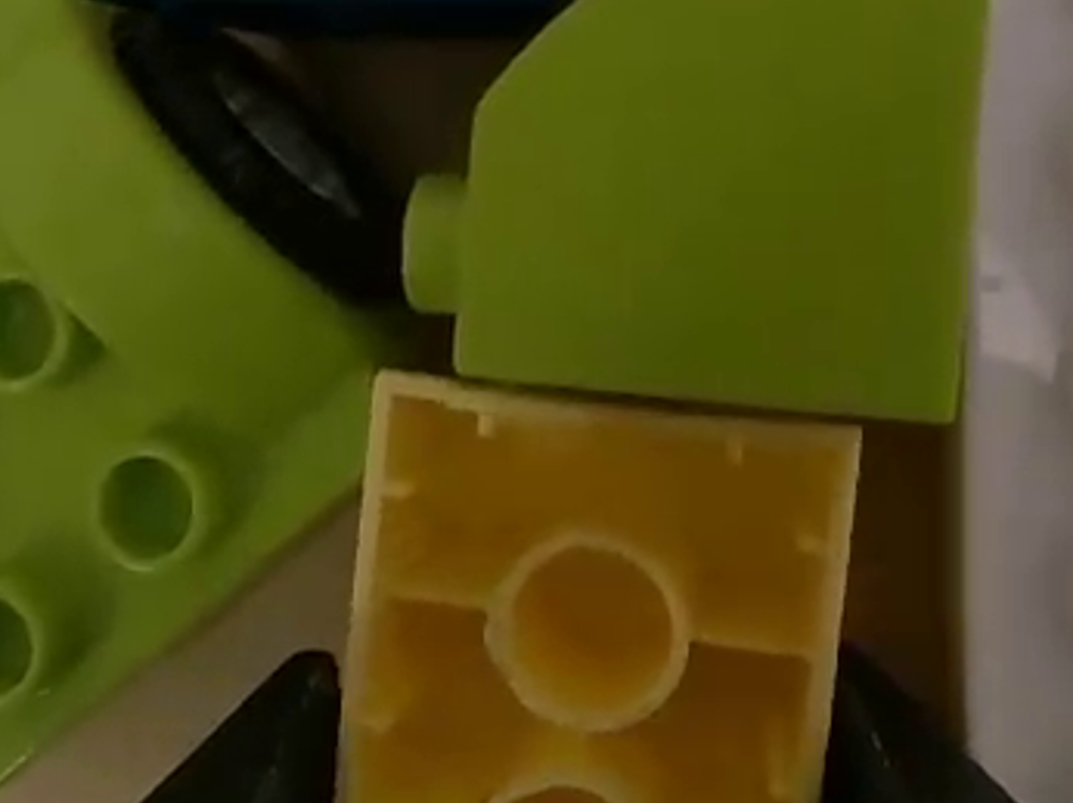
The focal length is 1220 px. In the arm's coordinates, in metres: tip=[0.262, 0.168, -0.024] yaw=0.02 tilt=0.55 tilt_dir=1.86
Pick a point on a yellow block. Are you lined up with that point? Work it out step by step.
Yellow block: at (606, 448)
Where the gripper would land: (572, 717)
Offset right in the picture ~ 0.005 m
Offset up in the picture ~ 0.022 m
Picture right, in the arm's axes = (cos(yaw), sin(yaw)) = (cos(0.02), sin(0.02)) = (1.000, 0.020)
Picture up, in the arm's axes = (-sin(yaw), cos(yaw)) = (-0.020, 1.000)
Move = offset right * picture right + offset up * picture up = 0.005 * (1.000, 0.020) + 0.022 * (-0.020, 1.000) = (0.005, 0.022) m
Target = tip + move = (0.262, 0.168) + (0.005, 0.022) = (0.267, 0.190) m
Distance to move = sqrt(0.005**2 + 0.022**2) = 0.023 m
Lined up (within 0.02 m)? 0.023 >= 0.02, so no
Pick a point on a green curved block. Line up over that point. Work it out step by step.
Green curved block: at (742, 190)
Where the gripper would land: (572, 717)
Offset right in the picture ~ 0.015 m
Offset up in the picture ~ 0.038 m
Picture right, in the arm's axes = (cos(yaw), sin(yaw)) = (cos(0.02), sin(0.02)) = (1.000, 0.020)
Picture up, in the arm's axes = (-sin(yaw), cos(yaw)) = (-0.020, 1.000)
Move = offset right * picture right + offset up * picture up = 0.015 * (1.000, 0.020) + 0.038 * (-0.020, 1.000) = (0.014, 0.038) m
Target = tip + move = (0.262, 0.168) + (0.014, 0.038) = (0.276, 0.206) m
Distance to move = sqrt(0.014**2 + 0.038**2) = 0.040 m
Already lined up (within 0.02 m)? 0.040 >= 0.02, so no
